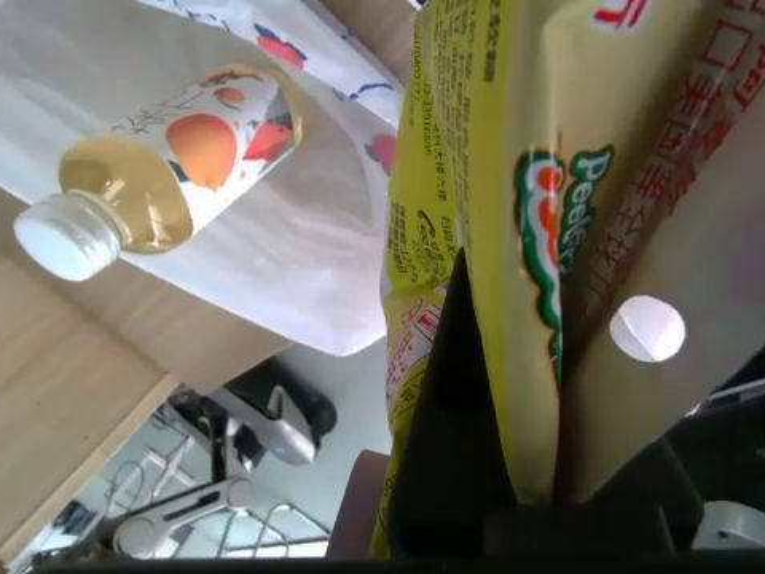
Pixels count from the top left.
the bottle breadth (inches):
2.7
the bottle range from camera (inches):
10.3
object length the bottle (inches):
7.2
